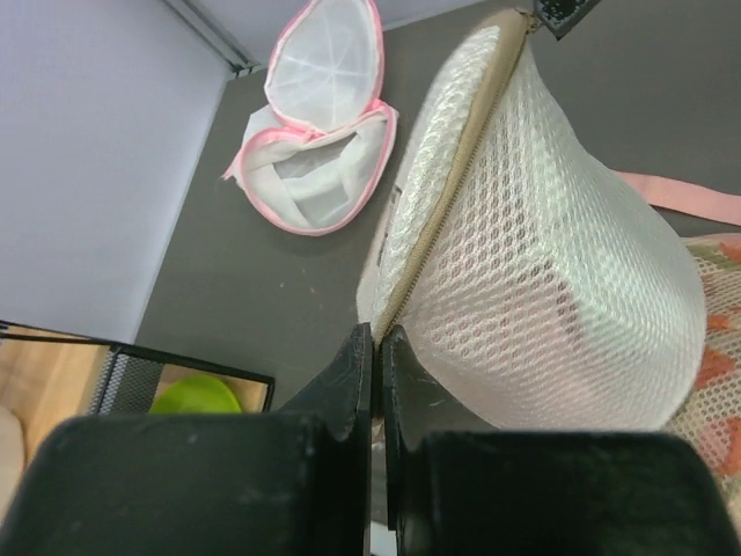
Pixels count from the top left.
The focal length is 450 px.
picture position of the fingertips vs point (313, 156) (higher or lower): lower
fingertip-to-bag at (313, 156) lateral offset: 71 mm to the left
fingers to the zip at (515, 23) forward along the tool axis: 51 mm
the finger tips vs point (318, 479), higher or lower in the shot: higher
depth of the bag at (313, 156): 480 mm
